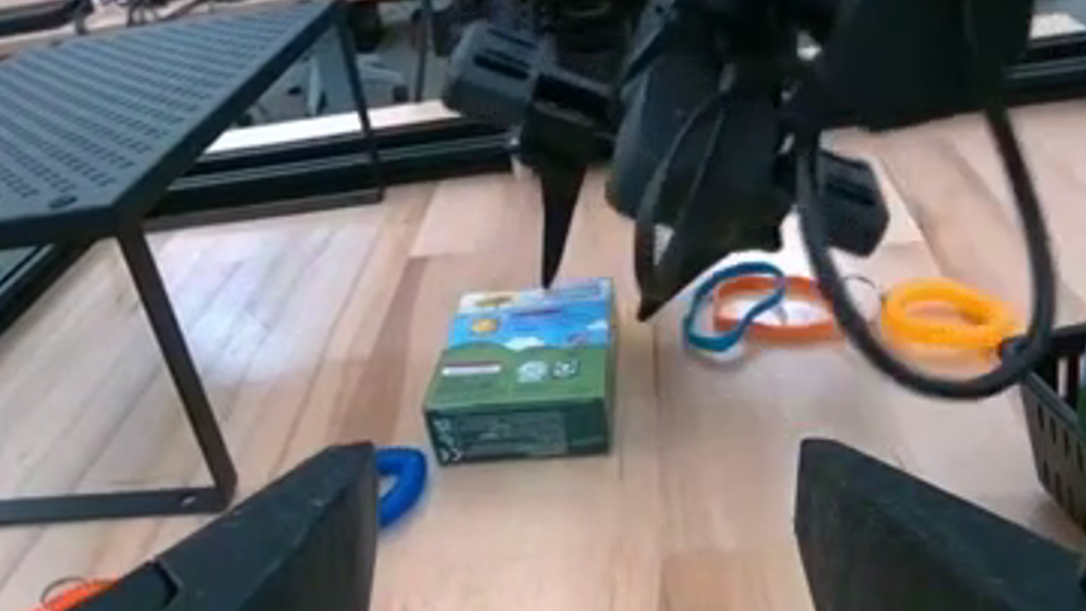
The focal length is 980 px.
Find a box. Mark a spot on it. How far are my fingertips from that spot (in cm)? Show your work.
Where the fingertips would meet: at (594, 493), depth ≈ 11.0 cm
Box: at (518, 398), depth ≈ 37.9 cm
Forward = object depth - fingertip depth = 37.9 - 11.0 = 26.9 cm
Right of the fingertips ≈ -0.5 cm
Down from the fingertips ≈ 1.0 cm
Straight-line distance = √(forward² + right² + down²) = √(26.9² + (-0.5)² + 1.0²) = 26.9 cm
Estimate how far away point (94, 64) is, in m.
0.541
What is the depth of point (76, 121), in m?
0.435
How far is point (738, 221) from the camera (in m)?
0.344
